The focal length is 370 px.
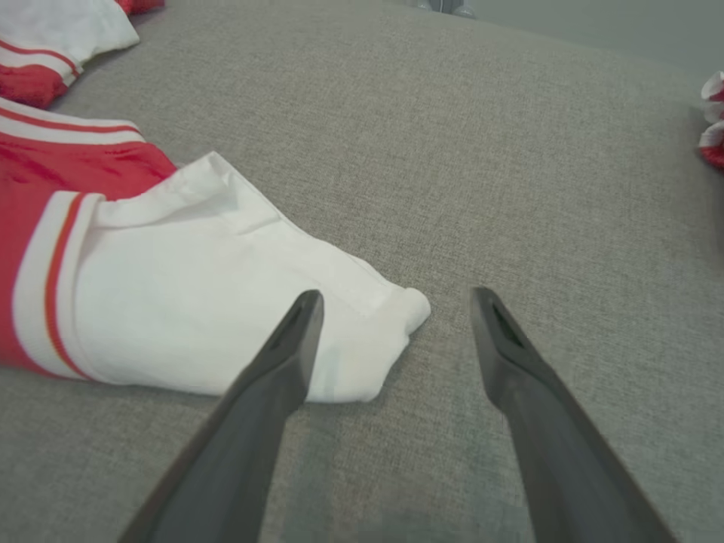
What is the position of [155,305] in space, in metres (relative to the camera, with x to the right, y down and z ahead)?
(-0.067, 0.011, 0.126)

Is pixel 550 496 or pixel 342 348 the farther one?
pixel 342 348

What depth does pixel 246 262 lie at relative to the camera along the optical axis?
14.3 cm

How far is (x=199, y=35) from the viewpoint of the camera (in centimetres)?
25.3

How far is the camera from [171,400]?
0.138 meters

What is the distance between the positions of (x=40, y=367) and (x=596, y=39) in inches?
27.75

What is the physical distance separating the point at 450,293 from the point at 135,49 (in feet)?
0.840

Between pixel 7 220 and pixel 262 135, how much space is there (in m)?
0.113

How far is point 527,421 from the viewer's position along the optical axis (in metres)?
0.070

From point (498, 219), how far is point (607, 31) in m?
0.543

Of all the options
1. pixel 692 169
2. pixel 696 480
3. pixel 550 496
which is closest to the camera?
pixel 550 496

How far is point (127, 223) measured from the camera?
5.58 inches

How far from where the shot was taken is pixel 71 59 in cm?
22.0

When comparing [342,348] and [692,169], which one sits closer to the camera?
[342,348]

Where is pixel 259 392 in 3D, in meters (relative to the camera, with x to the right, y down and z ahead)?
(-0.020, 0.024, 0.074)

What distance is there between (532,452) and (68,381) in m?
0.160

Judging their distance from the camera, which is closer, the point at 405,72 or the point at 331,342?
the point at 331,342

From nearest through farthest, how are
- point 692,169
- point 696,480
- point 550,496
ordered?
point 550,496
point 696,480
point 692,169

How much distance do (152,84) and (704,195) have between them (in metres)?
0.319

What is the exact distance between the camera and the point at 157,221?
0.145 metres

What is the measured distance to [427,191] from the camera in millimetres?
182

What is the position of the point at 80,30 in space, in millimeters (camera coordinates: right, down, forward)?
(-169, -145, 224)

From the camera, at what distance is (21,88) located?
0.666ft
